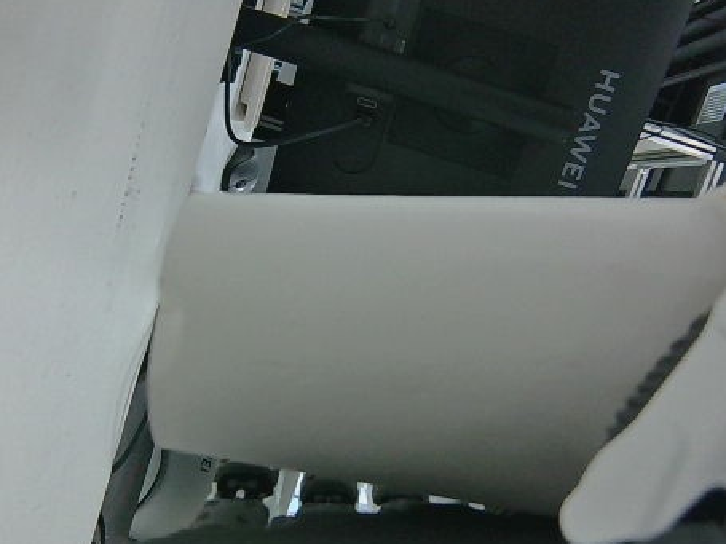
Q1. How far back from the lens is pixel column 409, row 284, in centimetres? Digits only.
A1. 11.4

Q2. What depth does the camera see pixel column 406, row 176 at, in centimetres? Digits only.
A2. 69.6

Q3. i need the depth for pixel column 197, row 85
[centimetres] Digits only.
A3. 43.5

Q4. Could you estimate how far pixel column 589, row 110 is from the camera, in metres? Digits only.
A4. 0.667

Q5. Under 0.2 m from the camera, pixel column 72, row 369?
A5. No.

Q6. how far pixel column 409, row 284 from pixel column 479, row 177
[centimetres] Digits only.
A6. 59.0

